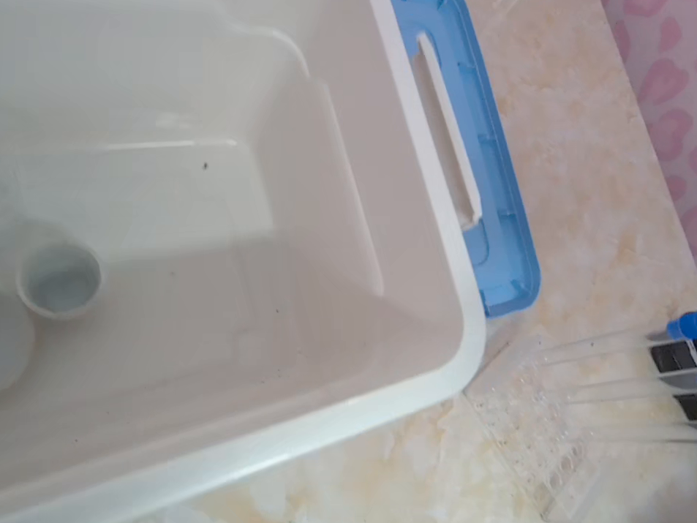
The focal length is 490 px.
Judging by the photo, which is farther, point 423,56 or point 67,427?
point 67,427

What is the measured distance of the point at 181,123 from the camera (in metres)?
0.365

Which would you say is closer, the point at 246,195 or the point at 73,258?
the point at 73,258

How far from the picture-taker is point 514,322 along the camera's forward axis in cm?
46.6

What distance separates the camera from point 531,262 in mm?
478

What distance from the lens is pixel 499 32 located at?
0.575m

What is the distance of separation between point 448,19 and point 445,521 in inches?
18.10

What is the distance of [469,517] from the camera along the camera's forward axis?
1.268 ft

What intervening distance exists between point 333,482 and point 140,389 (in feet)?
0.488

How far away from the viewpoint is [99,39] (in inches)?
10.92

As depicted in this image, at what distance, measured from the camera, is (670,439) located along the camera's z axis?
505 millimetres

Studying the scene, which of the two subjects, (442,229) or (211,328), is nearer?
(442,229)

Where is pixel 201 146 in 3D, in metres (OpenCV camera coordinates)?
(-0.112, -0.079, 0.381)

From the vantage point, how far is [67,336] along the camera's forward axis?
0.305 metres

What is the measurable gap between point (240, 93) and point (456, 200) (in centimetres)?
18.5

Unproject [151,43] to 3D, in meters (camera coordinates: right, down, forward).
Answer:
(-0.112, -0.114, 0.292)

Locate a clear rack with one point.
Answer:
(561, 473)

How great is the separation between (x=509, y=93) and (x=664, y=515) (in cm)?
44.0
